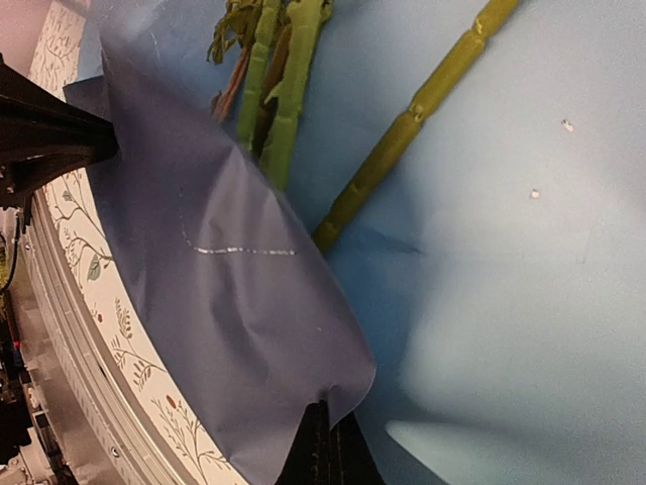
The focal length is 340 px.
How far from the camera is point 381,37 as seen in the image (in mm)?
80

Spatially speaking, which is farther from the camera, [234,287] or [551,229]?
[234,287]

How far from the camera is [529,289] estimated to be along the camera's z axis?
0.067 m

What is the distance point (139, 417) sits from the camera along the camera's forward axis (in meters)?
0.176

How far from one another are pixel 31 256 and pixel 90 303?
8.74 inches

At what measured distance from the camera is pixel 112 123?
0.495 ft

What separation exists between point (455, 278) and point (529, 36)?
0.061 m

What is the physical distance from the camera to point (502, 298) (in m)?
0.070

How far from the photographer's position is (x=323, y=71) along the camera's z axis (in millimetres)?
90

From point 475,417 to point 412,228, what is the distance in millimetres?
52

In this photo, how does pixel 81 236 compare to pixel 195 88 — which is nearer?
pixel 195 88

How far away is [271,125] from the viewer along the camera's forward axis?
0.102 meters

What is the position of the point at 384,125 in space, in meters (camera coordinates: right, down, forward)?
(0.015, -0.029, 0.082)

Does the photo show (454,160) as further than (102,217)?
No

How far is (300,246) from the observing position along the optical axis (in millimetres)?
94

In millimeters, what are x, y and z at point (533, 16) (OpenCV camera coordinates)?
(49, -53, 59)

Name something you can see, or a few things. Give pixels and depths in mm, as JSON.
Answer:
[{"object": "paper", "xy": [222, 273], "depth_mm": 116}]

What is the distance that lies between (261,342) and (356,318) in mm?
37
